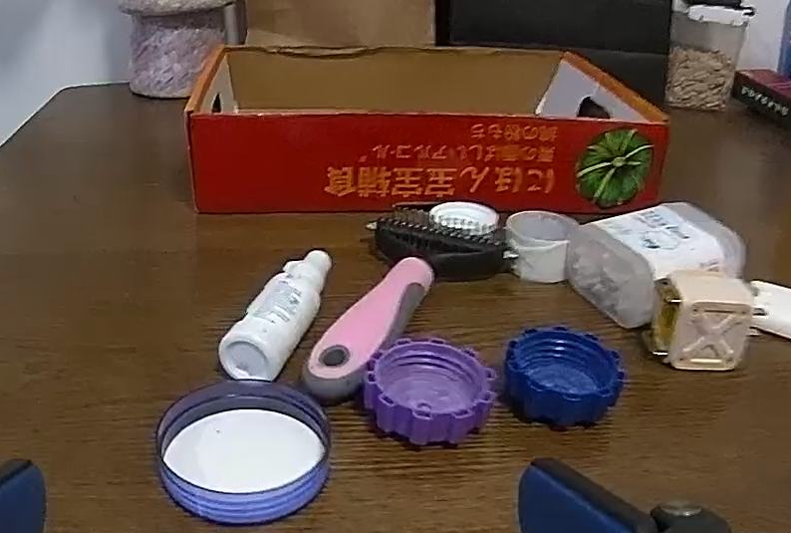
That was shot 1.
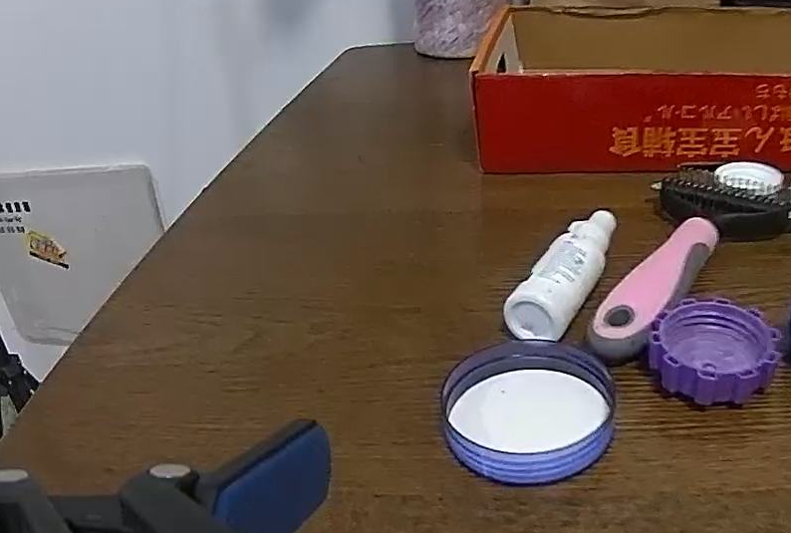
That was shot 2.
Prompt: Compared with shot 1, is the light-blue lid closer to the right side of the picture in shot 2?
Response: yes

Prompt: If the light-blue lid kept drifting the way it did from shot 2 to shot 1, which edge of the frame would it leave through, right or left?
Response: left

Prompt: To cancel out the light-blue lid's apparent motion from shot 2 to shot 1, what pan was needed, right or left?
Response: left

